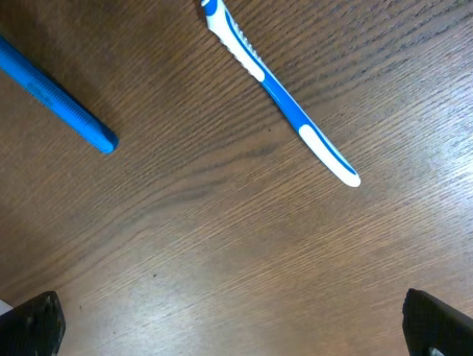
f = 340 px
Which way would you flick the blue-and-white toothbrush @ column 222, row 25, right or left from the camera's view, to widen its gap to the blue razor @ column 4, row 55? Format: JSON
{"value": "right"}

Which side of the frame, right or left, would you cut away to lose the blue-and-white toothbrush @ column 222, row 25 while keeping the blue razor @ column 4, row 55? Format: JSON
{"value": "right"}

